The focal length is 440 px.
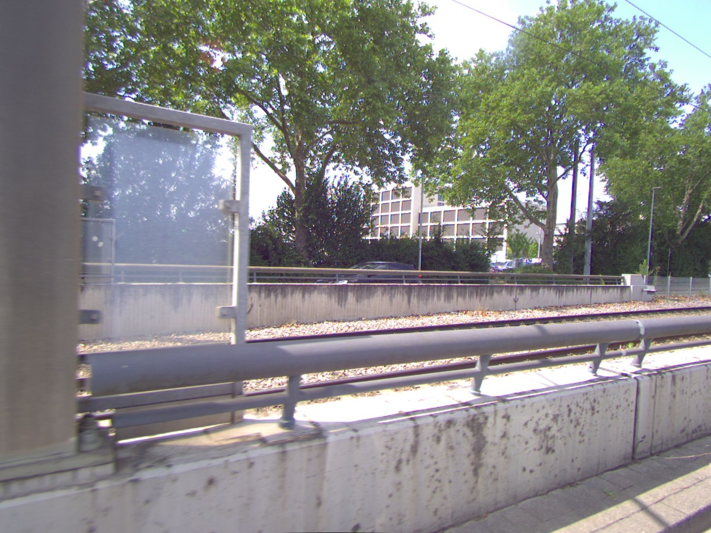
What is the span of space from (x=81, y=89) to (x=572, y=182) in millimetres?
40455

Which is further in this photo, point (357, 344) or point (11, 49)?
point (357, 344)

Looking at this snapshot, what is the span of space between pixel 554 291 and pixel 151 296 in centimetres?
1815

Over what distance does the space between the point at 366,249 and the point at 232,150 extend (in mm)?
23144

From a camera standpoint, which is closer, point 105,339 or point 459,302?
point 105,339

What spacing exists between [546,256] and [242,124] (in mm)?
36360

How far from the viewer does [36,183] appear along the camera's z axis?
1254 mm

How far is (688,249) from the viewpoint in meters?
46.8

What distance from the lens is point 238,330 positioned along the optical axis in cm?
980

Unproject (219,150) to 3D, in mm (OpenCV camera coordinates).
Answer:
(-579, -475, 1841)

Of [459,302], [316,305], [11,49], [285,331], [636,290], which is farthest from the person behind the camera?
[636,290]

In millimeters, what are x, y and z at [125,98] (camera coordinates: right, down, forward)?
(-898, -627, 1672)

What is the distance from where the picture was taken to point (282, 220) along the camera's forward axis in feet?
81.8

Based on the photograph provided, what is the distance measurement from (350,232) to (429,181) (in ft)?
46.5

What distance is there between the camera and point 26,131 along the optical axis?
124cm

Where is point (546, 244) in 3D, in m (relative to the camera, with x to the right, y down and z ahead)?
(14.84, -1.64, 34.75)

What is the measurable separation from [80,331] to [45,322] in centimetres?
62

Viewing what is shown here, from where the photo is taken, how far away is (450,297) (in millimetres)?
14404

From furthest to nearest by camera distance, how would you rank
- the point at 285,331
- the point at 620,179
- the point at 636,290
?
the point at 620,179, the point at 636,290, the point at 285,331

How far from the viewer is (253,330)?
383 inches

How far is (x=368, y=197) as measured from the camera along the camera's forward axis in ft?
79.4

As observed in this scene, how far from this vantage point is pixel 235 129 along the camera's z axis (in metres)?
1.87

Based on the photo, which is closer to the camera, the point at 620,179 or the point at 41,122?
the point at 41,122
